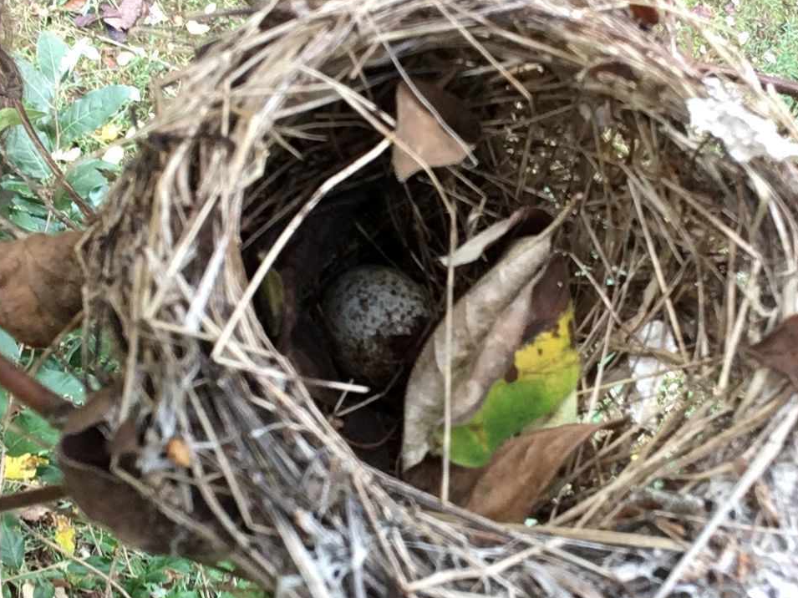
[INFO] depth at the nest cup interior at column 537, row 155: 18.6cm
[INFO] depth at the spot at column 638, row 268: 18.0cm
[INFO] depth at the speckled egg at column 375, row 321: 18.6cm
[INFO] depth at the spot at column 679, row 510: 15.0cm
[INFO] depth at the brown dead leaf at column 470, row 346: 17.7cm
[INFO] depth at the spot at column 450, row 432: 17.1cm
